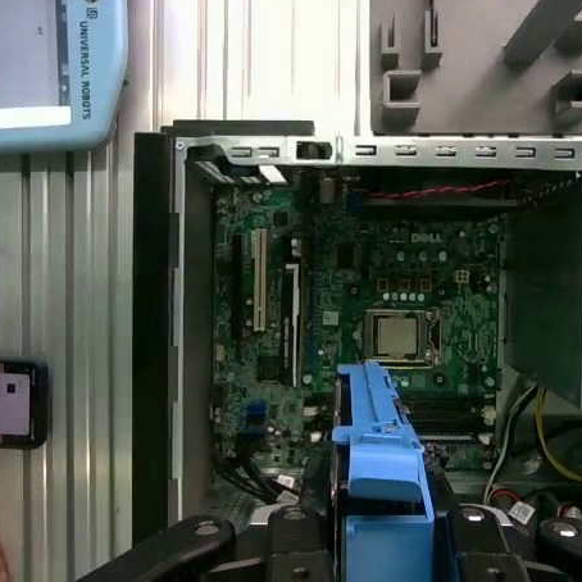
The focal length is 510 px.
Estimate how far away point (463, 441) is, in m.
0.43
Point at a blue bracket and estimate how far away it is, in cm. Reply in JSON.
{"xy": [389, 546], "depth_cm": 11.9}
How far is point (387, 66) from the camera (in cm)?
43.3
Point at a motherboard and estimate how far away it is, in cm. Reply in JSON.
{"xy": [326, 286], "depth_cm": 43.6}
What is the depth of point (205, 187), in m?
0.39
